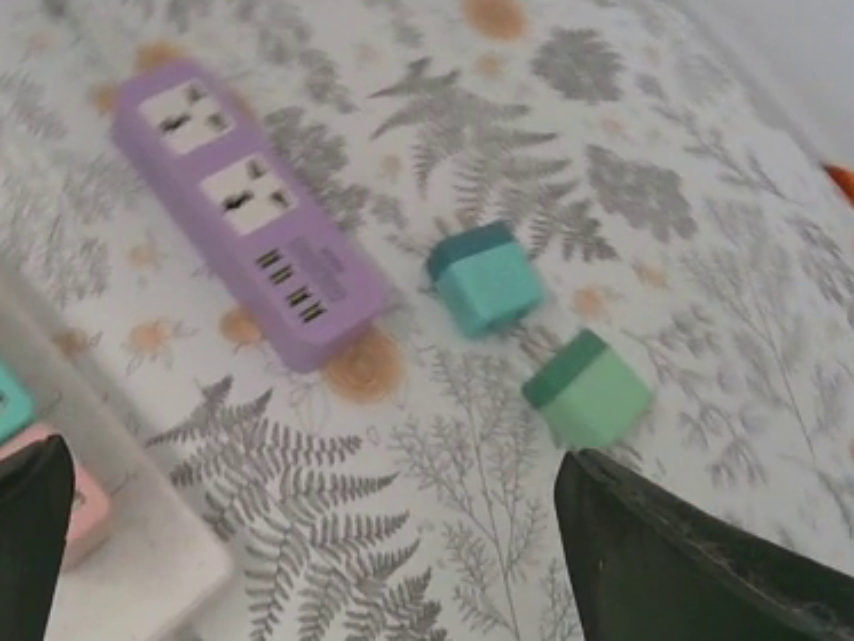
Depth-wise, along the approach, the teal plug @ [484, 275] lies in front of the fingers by 22.0 cm.
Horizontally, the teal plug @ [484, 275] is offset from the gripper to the right.
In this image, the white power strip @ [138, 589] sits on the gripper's left.
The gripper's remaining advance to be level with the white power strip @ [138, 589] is 6.4 cm.
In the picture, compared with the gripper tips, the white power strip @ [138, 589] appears lower.
